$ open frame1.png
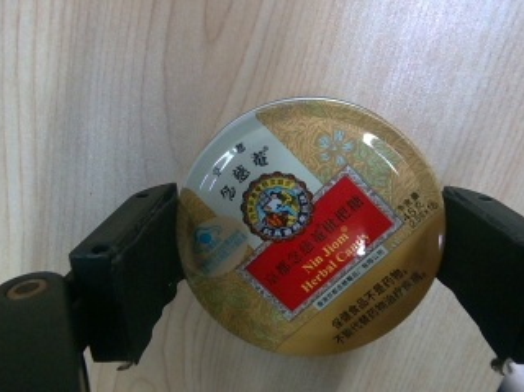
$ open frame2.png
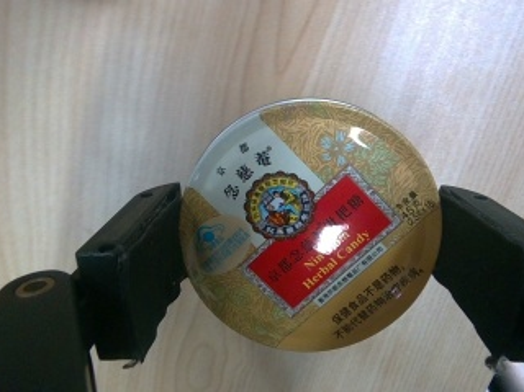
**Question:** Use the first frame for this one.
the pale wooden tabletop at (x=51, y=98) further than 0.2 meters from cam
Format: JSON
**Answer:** {"answer": false}

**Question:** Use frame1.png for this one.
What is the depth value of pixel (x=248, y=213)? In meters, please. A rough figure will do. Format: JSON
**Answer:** {"answer_m": 0.08}

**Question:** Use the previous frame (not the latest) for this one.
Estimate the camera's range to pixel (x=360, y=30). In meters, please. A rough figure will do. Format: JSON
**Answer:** {"answer_m": 0.10}

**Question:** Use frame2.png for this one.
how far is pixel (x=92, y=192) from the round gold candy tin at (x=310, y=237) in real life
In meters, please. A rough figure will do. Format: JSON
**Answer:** {"answer_m": 0.11}

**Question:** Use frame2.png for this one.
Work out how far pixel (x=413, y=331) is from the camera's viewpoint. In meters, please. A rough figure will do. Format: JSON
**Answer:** {"answer_m": 0.15}

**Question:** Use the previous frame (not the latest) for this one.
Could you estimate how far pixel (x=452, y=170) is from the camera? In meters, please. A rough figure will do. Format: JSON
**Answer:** {"answer_m": 0.11}

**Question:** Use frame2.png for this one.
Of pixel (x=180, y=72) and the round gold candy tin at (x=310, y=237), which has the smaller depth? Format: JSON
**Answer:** {"answer": "round gold candy tin at (x=310, y=237)"}

